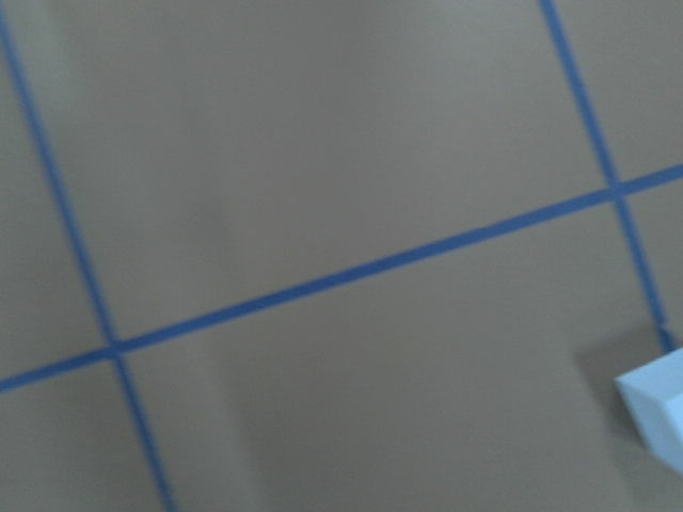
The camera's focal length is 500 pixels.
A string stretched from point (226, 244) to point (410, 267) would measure 13.2 cm.
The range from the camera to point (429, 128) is 34.6 cm.
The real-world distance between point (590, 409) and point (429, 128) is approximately 22.8 cm.
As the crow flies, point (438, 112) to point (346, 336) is 17.1 cm.
